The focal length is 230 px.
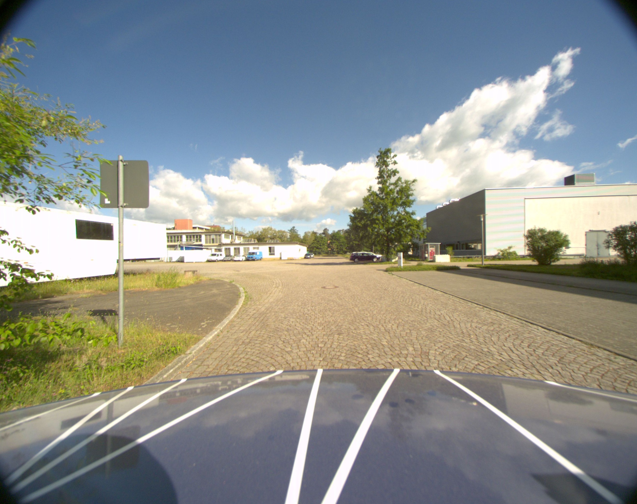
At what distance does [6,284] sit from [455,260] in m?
29.7

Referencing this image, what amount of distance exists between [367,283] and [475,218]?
2635 centimetres

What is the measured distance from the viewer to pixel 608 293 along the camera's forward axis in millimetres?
6976

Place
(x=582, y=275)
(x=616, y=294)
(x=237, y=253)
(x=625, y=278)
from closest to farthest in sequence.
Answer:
(x=616, y=294), (x=625, y=278), (x=582, y=275), (x=237, y=253)

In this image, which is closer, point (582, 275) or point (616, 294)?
point (616, 294)

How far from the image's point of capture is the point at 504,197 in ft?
89.0

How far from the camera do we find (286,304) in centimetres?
749

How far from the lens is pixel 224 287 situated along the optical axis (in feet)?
36.5

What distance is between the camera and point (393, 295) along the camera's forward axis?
8.15m

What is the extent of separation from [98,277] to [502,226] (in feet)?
122

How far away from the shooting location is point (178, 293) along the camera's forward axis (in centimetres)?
958

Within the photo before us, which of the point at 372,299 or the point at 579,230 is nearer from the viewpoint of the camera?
the point at 372,299

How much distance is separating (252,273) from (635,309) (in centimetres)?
2102

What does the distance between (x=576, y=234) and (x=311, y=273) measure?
32.7 metres

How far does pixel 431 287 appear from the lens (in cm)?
936

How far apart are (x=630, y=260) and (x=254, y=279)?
1965 cm

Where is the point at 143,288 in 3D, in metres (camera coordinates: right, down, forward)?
(-7.97, 1.68, 10.36)

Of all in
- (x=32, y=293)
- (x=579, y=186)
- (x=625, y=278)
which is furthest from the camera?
(x=579, y=186)

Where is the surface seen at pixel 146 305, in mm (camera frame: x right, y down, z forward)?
(-5660, 1761, 7478)

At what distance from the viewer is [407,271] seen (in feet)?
52.8

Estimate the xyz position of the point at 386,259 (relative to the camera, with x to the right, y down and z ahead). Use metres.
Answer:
(9.83, 1.17, 32.83)

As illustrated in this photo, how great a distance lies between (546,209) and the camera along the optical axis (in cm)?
2691

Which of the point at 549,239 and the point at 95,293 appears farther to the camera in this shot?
the point at 549,239
